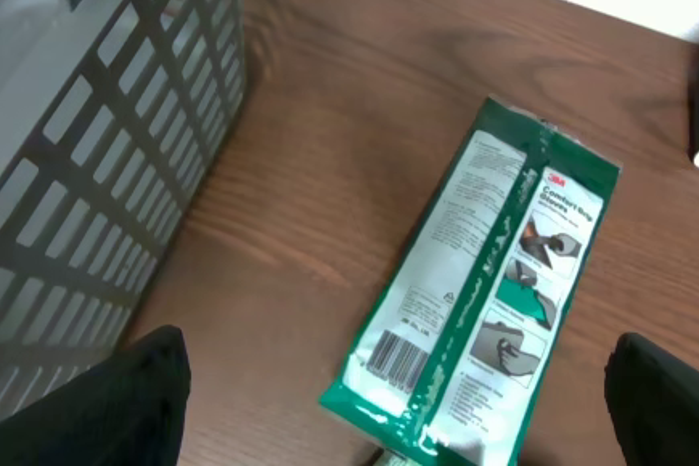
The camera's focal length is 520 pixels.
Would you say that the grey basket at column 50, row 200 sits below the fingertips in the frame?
no

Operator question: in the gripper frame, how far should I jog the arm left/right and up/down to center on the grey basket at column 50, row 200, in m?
left by 0.139; down by 0.026

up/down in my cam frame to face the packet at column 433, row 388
down

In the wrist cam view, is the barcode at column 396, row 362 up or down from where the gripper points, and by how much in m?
down by 0.206

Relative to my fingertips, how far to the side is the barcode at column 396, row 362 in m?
left by 0.004

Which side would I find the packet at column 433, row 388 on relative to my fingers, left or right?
right

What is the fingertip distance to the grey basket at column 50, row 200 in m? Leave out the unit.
0.178

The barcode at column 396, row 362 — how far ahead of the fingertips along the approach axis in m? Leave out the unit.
0.201

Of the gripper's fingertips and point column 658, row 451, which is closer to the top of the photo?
the gripper's fingertips

